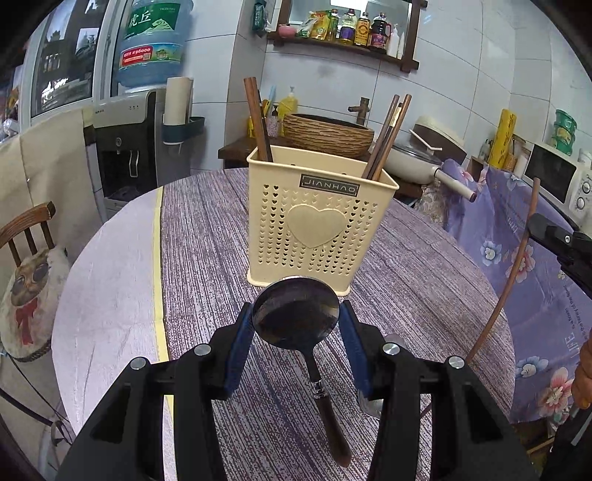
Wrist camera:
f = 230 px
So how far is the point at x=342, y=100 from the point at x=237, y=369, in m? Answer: Around 1.235 m
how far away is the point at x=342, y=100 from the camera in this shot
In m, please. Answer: Around 0.975 m
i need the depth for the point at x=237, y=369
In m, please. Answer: Around 0.077 m
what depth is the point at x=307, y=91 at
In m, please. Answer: Around 0.967 m
